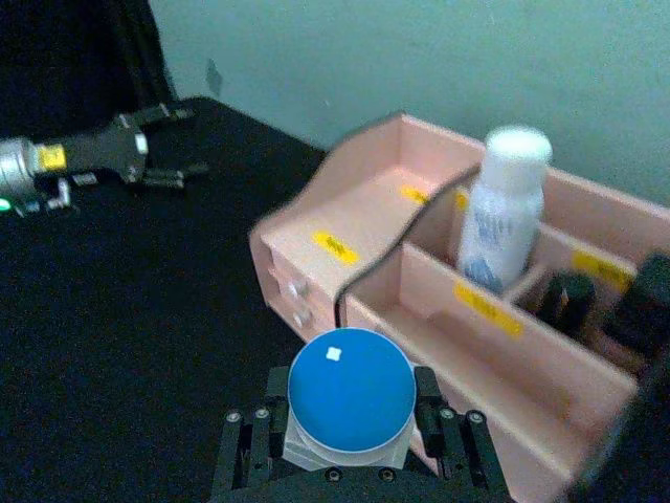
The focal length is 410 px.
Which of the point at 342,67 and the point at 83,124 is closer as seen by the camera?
the point at 342,67

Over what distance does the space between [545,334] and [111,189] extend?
595 mm

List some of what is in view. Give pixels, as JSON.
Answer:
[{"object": "blue lid", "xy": [348, 391]}]

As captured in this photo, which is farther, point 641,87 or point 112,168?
point 112,168

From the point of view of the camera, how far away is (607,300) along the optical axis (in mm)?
258

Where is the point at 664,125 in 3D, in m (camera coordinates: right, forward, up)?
(0.254, 0.314, 0.097)

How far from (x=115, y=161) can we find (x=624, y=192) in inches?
18.05

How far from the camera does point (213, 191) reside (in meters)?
0.58

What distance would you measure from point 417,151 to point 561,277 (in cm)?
20.3

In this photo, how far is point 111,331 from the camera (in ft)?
1.30

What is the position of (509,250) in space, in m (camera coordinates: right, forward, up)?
(0.111, 0.258, 0.001)

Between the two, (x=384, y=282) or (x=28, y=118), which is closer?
(x=384, y=282)

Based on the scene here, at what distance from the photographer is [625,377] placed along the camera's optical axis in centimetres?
21.1

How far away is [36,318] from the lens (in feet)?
1.36

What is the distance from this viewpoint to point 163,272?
45.5 centimetres

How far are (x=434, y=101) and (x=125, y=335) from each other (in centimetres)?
40.4

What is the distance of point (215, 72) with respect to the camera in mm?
798

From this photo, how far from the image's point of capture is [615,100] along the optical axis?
0.33m
